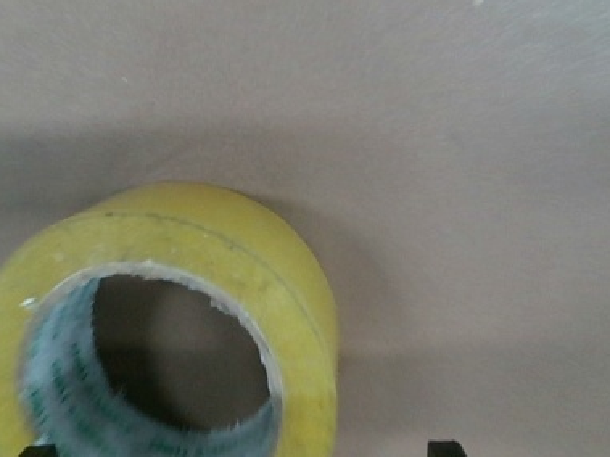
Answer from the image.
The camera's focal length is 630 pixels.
So which is further, the spot at x=171, y=90 or the spot at x=240, y=295? The spot at x=171, y=90.
Which sits closer to the camera, the spot at x=118, y=224 or the tape located at x=161, y=372, in this frame? The spot at x=118, y=224.
Not the pixel distance, the real one: how far is the spot at x=118, y=224 from the spot at x=230, y=209? 1.4 inches.
Camera distance of the spot at x=300, y=309? 6.6 inches.
At what distance from the camera does the spot at x=230, y=209 appear? 7.4 inches.
Where along the depth axis is the spot at x=560, y=372, counting from the camera? 8.4 inches.
Report the depth value at the spot at x=261, y=118. 8.0 inches.
